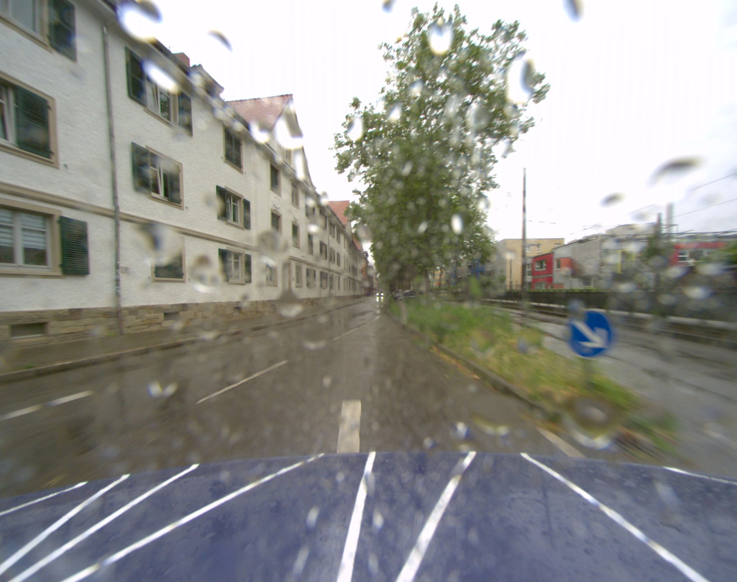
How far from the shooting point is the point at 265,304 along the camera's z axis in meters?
17.5

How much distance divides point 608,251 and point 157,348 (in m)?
46.7

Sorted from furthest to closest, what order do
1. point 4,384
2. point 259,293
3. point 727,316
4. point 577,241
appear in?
point 577,241
point 259,293
point 727,316
point 4,384

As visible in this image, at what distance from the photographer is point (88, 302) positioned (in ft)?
28.7

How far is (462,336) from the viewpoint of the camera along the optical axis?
22.5 ft

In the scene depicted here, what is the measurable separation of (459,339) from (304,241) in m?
19.4

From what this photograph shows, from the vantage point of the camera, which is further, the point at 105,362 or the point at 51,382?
the point at 105,362

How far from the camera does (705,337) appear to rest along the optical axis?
672cm

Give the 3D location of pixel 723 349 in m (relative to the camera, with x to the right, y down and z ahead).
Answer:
(6.87, 1.14, 5.54)

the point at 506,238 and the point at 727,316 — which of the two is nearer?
the point at 727,316

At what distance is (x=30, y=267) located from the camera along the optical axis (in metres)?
7.75

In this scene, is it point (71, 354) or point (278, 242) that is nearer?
point (71, 354)

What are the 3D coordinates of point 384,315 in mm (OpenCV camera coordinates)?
(793, 1222, 14526)

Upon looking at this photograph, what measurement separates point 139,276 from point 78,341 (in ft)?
8.96

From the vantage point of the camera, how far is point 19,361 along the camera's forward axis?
6.33 m

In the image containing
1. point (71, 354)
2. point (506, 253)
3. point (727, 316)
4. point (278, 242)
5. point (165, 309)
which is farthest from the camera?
point (506, 253)

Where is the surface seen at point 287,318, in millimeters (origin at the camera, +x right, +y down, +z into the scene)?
(-4378, 1533, 16020)

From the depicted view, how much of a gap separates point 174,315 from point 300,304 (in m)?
11.6

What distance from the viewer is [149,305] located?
10602 mm

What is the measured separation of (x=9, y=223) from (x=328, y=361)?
8.43 meters

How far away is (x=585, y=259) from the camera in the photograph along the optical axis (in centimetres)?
3676

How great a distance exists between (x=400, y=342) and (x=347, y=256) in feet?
125

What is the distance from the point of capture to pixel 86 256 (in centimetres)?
868
